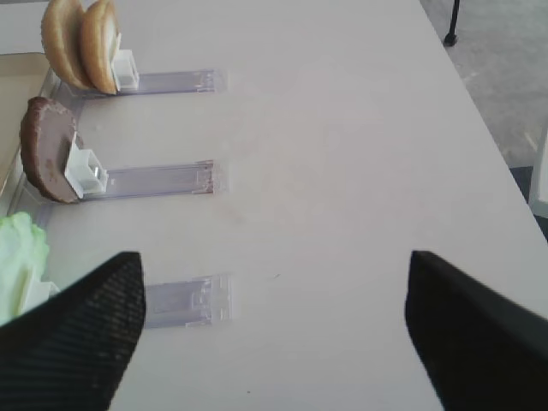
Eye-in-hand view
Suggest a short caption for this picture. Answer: Gripper over a table with toy-like burger pieces
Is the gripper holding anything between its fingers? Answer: No, there's nothing between them.
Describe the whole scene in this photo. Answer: A pale tabletop fills most of the view, with three clear plastic strips on its left side. Beside the strips are two tan bun-like pieces, a dark brown patty-like disc and a light green, ruffled piece like lettuce, with small white blocks next to them. Two dark, blurry gripper fingers reach in from the bottom corners, and a grey floor shows at the upper right.
I'd like the distance from the camera to the bare desk at (342, 171). Use cm. Answer: ~41.8 cm
